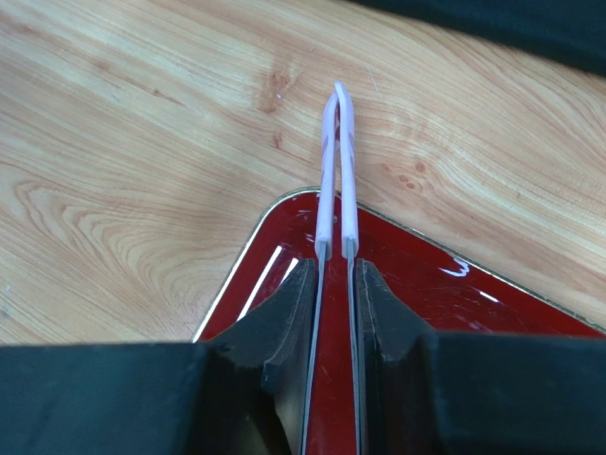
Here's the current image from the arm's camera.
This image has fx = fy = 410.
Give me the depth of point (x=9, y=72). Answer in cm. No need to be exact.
25
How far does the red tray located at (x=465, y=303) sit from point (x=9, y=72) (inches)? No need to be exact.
11
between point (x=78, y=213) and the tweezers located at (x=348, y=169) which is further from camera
point (x=78, y=213)
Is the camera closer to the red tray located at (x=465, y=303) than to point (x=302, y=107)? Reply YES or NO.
YES
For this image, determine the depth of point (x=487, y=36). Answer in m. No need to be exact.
0.22
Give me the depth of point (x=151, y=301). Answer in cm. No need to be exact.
22
